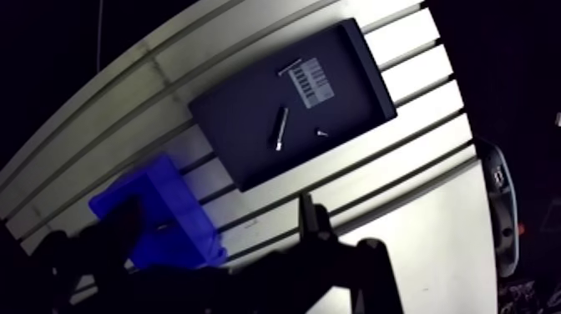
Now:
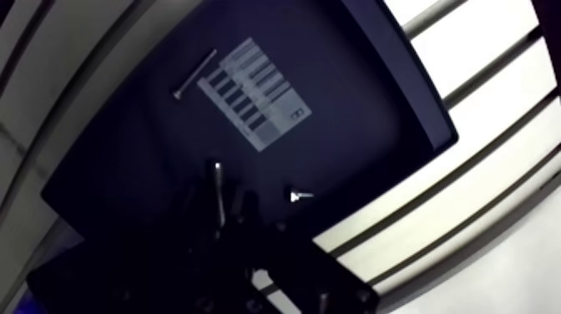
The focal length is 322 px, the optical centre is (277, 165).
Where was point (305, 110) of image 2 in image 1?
[331, 93]
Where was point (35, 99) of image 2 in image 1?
[192, 56]
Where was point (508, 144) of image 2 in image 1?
[432, 133]
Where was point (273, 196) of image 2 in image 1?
[308, 131]
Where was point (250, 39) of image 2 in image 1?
[315, 58]
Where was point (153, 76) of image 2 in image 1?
[268, 63]
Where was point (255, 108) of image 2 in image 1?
[310, 88]
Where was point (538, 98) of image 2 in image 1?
[451, 111]
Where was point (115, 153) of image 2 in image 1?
[235, 95]
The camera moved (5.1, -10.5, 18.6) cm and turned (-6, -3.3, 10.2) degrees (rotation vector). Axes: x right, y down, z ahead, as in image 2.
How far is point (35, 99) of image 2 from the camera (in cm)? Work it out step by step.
Match in image 1: (192, 56)
Lens distortion: too large to triangulate
Estimated depth ≈ 15.9 cm
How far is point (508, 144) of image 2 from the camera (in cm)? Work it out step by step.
Match in image 1: (432, 133)
Lens distortion: too large to triangulate
Estimated depth ≈ 18.1 cm
